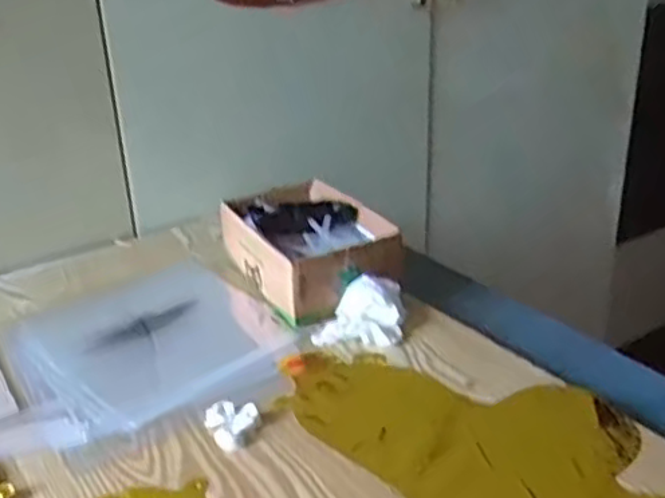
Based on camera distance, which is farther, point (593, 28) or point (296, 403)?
point (593, 28)

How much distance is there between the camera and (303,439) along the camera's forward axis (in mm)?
596

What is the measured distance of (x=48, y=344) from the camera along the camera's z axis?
28.79 inches

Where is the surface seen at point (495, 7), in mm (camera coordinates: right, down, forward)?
(288, -428, 1383)

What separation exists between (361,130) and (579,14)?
1.466 ft

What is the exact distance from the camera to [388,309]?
0.733 m

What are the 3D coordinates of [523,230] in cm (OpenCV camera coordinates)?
(39.1, -3.7, 160.5)

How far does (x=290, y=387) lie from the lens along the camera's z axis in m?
0.657

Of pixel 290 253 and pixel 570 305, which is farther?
pixel 570 305

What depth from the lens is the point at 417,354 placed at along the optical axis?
70.1cm

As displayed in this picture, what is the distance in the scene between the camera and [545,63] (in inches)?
55.71

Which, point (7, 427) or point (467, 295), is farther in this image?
point (467, 295)

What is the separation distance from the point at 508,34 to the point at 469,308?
0.751 m

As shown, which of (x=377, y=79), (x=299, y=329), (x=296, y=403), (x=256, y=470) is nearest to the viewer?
(x=256, y=470)

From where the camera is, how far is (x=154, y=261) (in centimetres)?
90.4

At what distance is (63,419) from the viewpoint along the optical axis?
628mm

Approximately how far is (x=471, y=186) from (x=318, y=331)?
3.116 feet

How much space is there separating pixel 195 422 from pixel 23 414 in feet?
0.478

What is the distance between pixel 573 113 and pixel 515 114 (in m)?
0.107

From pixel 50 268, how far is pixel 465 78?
91.1 cm

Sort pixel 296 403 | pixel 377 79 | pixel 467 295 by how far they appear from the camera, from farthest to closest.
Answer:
1. pixel 377 79
2. pixel 467 295
3. pixel 296 403

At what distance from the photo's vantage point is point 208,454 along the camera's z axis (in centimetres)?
58.4

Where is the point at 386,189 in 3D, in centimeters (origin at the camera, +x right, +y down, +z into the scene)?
(8.7, -9.6, 125.5)
